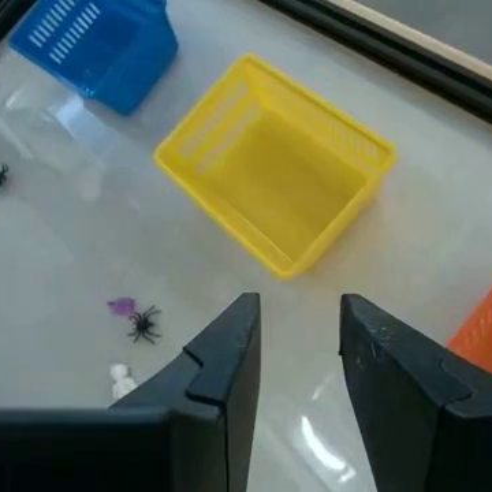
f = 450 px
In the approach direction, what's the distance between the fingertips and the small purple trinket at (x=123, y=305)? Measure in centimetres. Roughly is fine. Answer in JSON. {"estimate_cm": 24}
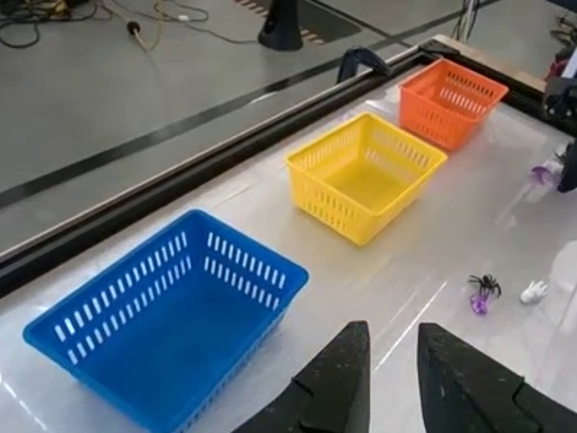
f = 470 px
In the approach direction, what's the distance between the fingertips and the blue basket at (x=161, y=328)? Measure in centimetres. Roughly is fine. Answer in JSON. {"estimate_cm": 22}
